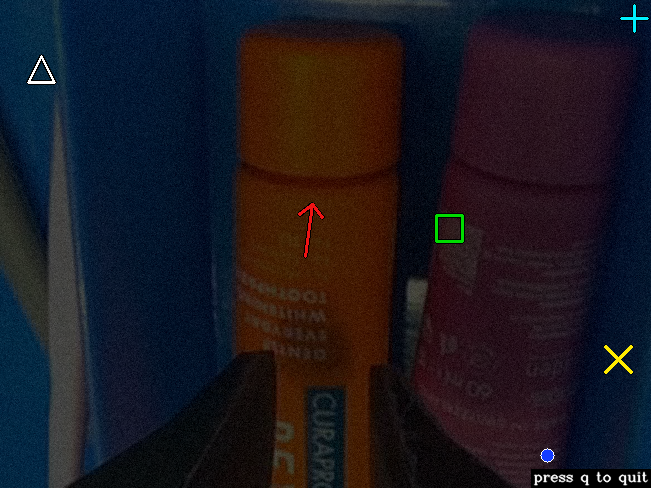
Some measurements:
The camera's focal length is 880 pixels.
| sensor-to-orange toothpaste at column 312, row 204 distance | 149 mm |
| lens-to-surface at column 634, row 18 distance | 147 mm |
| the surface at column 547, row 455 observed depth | 163 mm |
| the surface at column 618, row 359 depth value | 142 mm |
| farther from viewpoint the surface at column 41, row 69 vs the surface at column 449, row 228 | The surface at column 41, row 69 |
